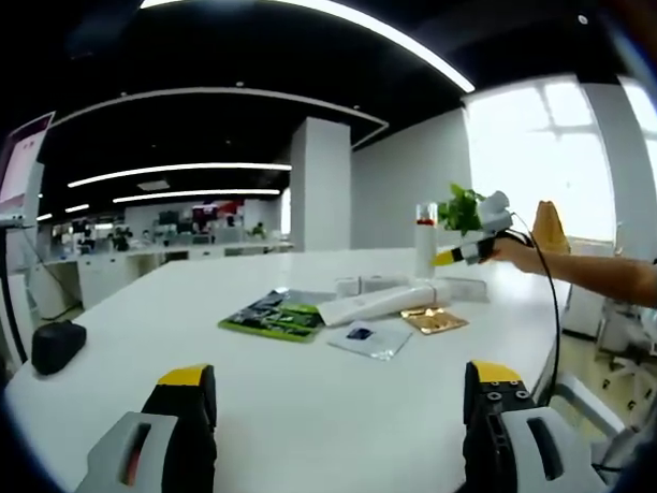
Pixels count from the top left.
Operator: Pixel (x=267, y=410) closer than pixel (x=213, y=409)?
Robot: Nope
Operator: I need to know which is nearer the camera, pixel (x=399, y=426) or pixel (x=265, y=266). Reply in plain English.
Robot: Pixel (x=399, y=426) sits closer.
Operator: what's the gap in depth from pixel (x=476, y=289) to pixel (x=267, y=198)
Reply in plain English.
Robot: It's 504.9 centimetres deeper.
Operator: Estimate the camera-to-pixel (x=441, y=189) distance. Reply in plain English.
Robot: Looks like 263.2 centimetres.
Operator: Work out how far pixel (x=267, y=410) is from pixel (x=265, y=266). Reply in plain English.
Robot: 61.9 centimetres
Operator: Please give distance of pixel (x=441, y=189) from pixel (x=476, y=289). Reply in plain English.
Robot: roughly 273.9 centimetres
